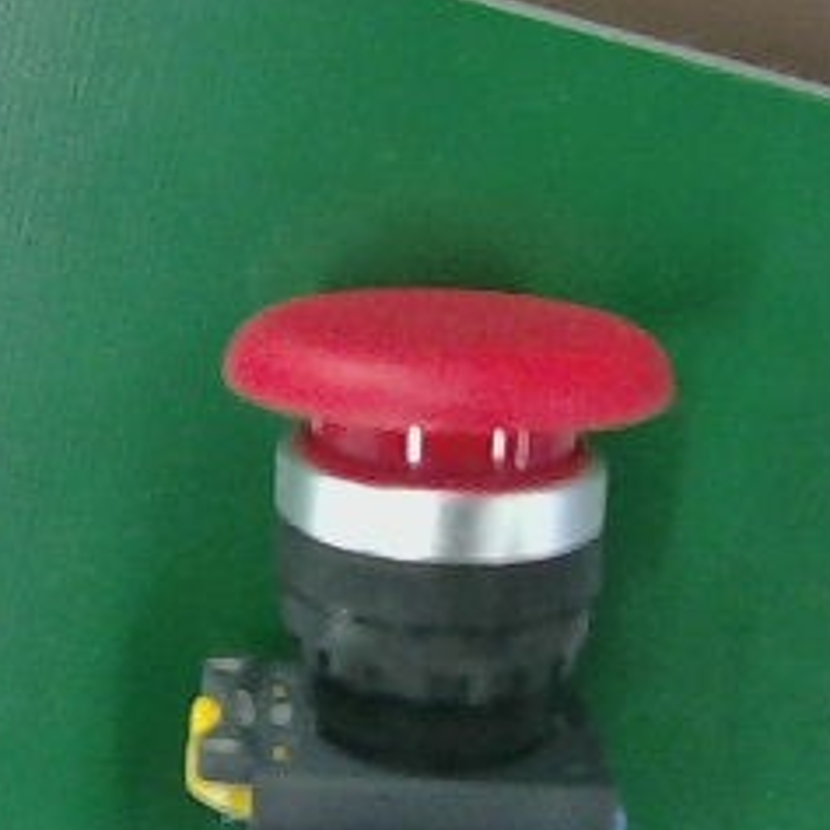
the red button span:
4.2 cm.
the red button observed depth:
14.4 cm.
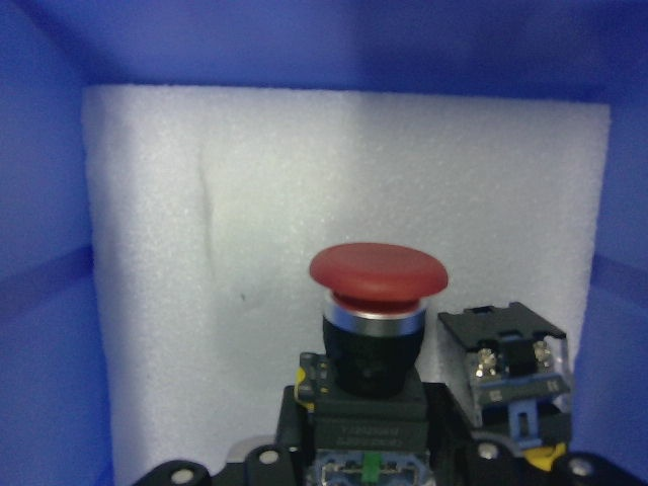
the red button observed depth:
12.9 cm.
